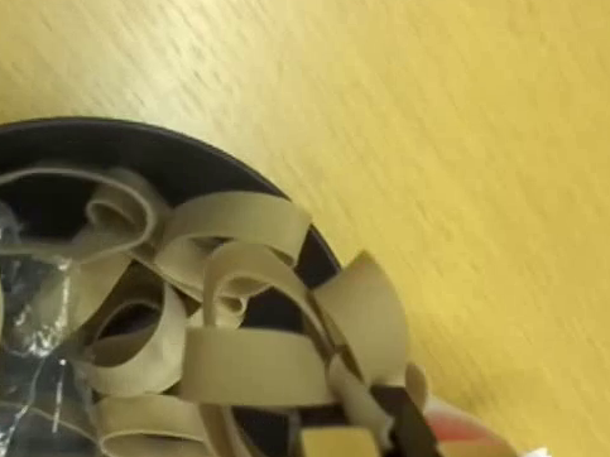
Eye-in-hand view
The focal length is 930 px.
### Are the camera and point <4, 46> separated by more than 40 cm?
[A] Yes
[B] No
[B] No

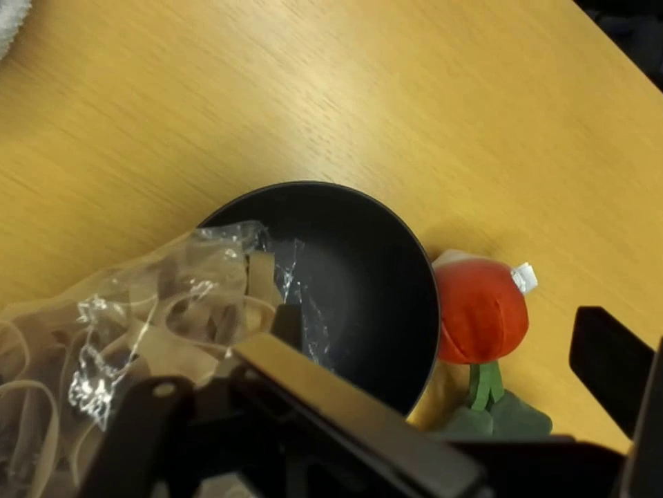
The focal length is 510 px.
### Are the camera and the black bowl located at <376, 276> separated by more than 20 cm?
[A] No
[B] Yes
[B] Yes

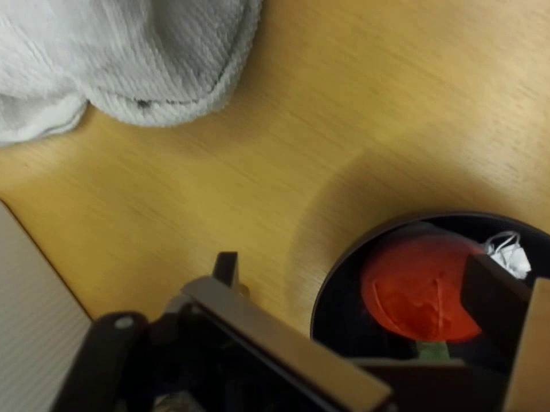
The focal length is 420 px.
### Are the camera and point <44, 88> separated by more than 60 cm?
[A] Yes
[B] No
[B] No

